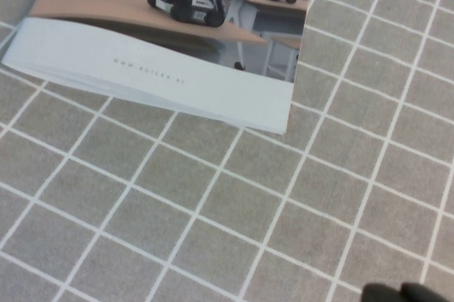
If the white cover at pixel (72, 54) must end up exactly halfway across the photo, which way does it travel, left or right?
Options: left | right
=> right
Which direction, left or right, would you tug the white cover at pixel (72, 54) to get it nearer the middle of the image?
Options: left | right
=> right
